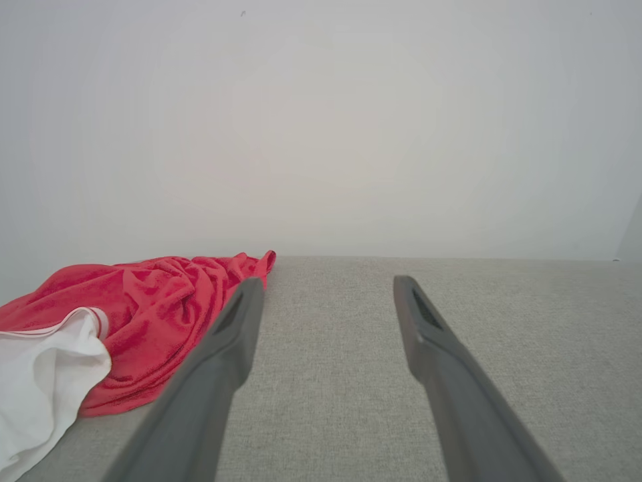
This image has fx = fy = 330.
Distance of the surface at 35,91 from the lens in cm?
51.9
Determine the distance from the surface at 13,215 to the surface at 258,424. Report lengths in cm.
66.6
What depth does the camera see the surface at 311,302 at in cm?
36.7
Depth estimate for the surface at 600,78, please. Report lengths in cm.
53.0
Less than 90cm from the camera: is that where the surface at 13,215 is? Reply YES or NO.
YES
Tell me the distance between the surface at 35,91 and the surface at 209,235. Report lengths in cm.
35.5
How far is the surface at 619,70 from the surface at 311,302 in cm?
66.4
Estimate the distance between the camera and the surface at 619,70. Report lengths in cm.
52.6
